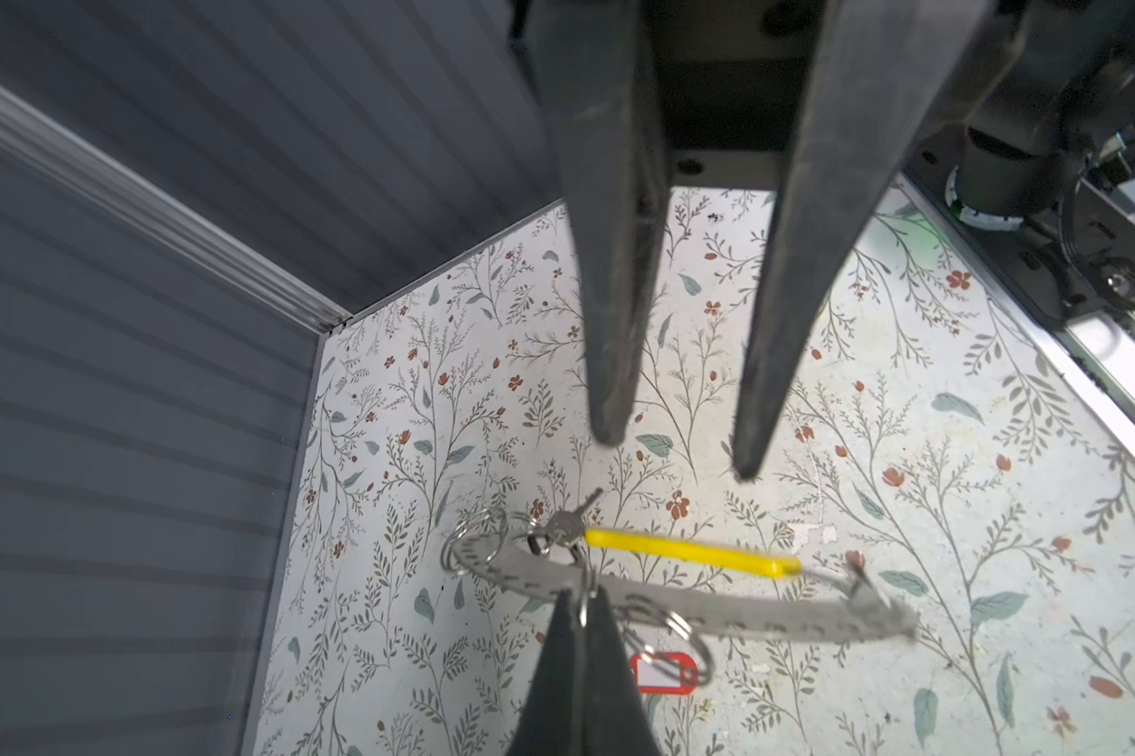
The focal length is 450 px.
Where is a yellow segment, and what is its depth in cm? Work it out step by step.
Pixel: (772, 565)
Edge pixels: (585, 536), (800, 570)
Span in pixels = √((800 - 585)² + (570 - 536)²) = 218 px
Real span ≈ 15.1 cm
Depth = focal length × real span / span in pixels = 450 × 15.1 / 218 = 31.2 cm
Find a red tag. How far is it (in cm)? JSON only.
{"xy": [656, 682], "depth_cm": 30.1}
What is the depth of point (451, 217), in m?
0.634
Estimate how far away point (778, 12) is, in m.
0.077
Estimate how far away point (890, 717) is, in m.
0.246
